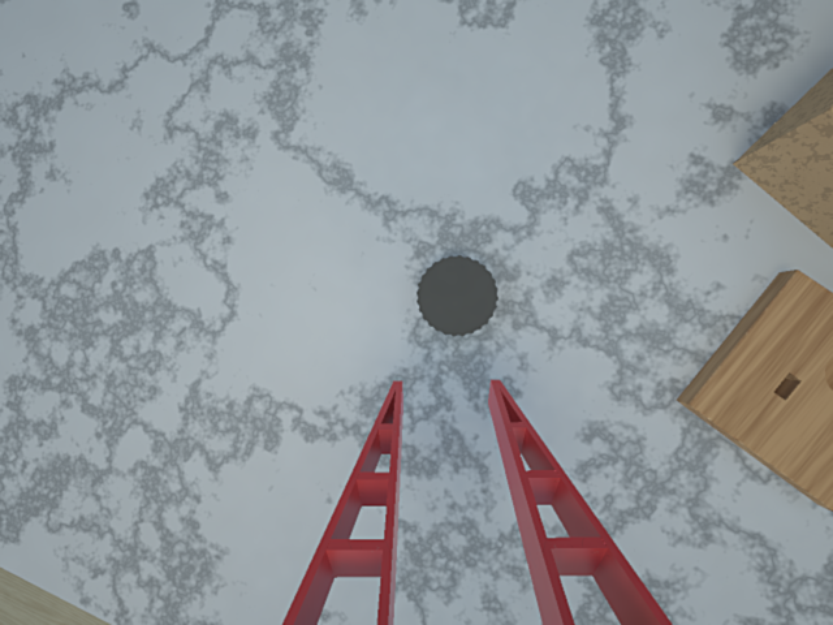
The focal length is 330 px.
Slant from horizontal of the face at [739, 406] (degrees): 0
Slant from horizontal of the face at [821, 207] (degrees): 90
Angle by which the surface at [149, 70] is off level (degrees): 0
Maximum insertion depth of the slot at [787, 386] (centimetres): 0.7
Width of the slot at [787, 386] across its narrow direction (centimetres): 0.6
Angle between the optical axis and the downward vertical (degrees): 6
